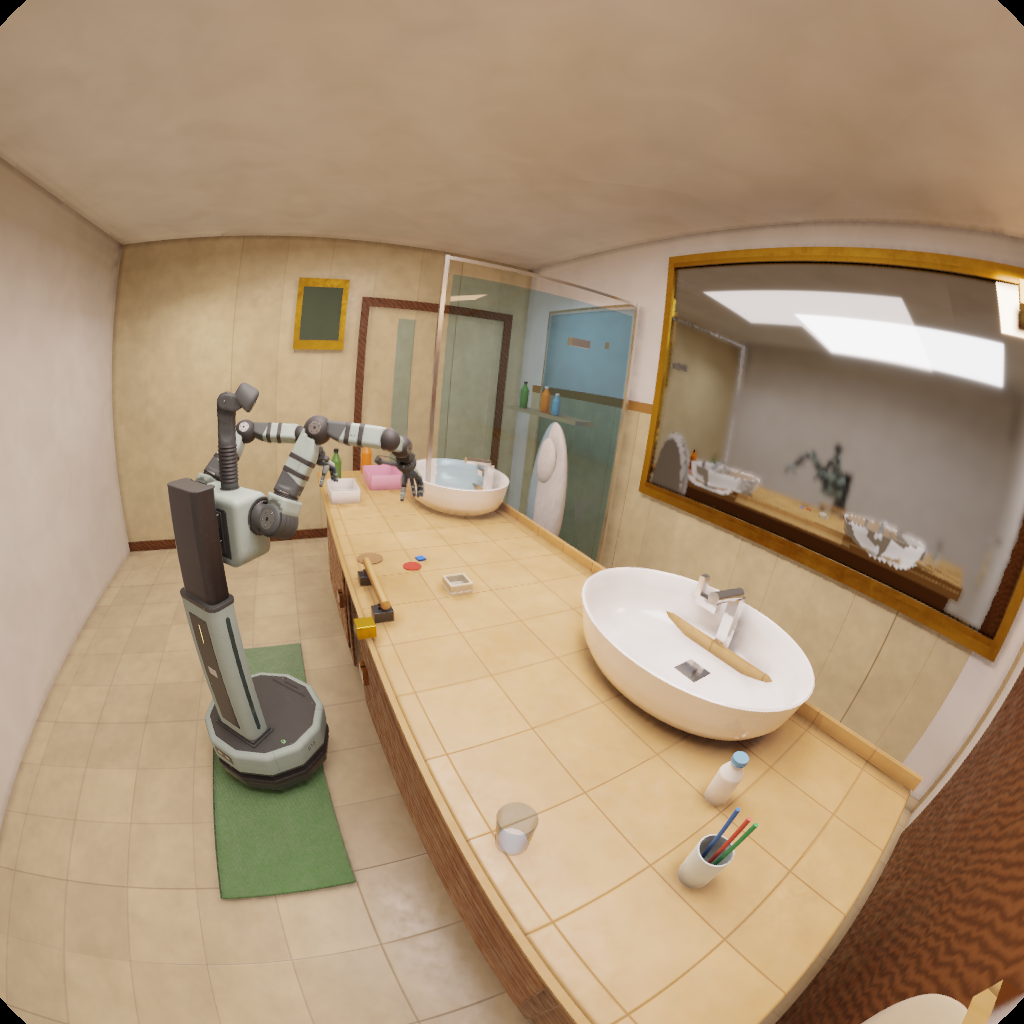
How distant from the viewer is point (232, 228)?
2272 millimetres

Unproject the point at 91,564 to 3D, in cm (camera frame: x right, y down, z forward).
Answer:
(-303.6, 37.9, 198.4)

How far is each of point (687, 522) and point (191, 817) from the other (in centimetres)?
301.1

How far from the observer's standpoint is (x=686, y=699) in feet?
2.516

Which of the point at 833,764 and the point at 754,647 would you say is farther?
the point at 754,647

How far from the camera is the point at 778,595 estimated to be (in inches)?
77.51

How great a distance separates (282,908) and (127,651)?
6.064ft

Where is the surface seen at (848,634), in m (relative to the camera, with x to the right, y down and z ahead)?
(1.669, 0.608, 1.588)

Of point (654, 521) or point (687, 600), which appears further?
point (654, 521)

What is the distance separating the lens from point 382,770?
1.510 metres

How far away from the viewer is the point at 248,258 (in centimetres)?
258.1

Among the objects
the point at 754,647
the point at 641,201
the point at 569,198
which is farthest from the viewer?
the point at 569,198

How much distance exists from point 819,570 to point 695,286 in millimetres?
1817

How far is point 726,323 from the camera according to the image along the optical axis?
209.3 centimetres

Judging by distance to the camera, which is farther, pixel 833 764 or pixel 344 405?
pixel 344 405

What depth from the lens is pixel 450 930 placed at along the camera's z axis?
879mm

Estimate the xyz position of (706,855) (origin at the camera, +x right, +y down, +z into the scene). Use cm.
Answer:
(33.1, 58.5, 50.4)

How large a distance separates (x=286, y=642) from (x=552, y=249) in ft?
11.499

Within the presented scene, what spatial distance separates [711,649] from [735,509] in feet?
4.319

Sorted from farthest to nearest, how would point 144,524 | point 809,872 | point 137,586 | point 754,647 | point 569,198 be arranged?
point 144,524, point 137,586, point 569,198, point 754,647, point 809,872

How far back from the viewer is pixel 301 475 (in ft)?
3.680

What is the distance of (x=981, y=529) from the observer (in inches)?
38.73

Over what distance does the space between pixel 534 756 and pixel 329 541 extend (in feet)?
6.868
